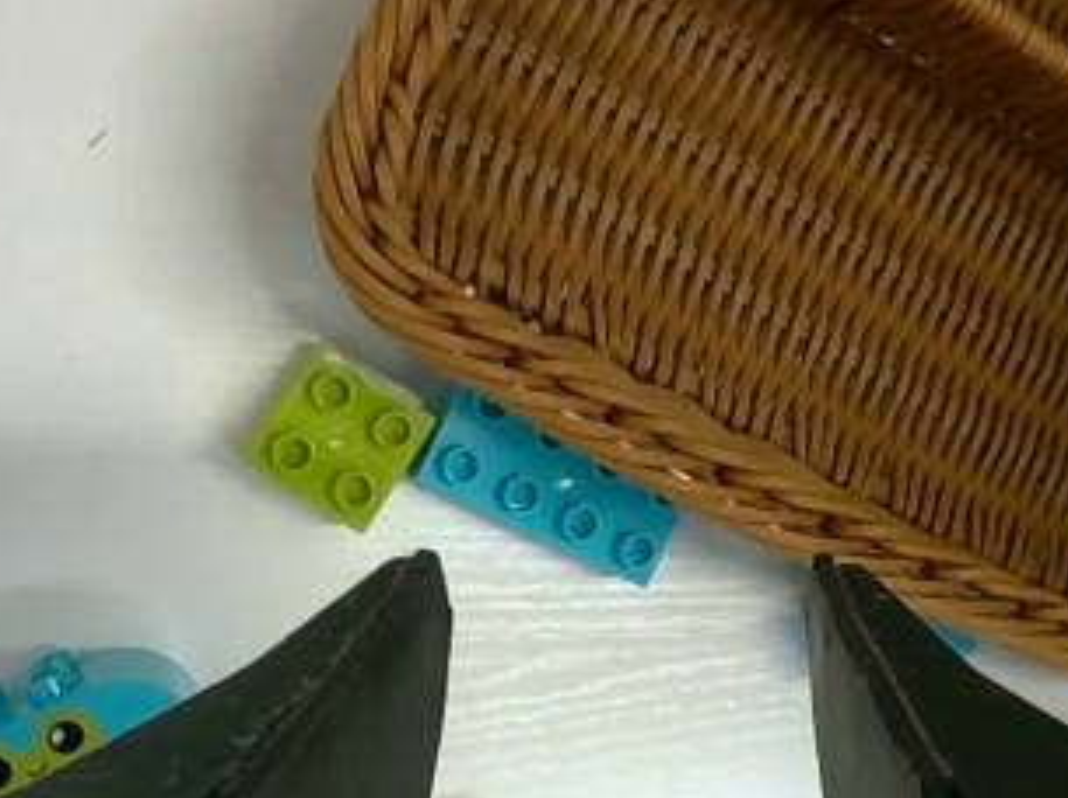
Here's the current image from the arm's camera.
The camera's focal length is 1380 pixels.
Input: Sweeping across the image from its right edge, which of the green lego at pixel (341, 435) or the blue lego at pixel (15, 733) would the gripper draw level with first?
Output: The green lego
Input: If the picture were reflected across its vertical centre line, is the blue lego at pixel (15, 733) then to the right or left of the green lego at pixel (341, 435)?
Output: Right
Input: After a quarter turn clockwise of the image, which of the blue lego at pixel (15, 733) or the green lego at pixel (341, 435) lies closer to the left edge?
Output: The blue lego
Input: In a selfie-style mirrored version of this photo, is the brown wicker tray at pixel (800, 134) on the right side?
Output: No
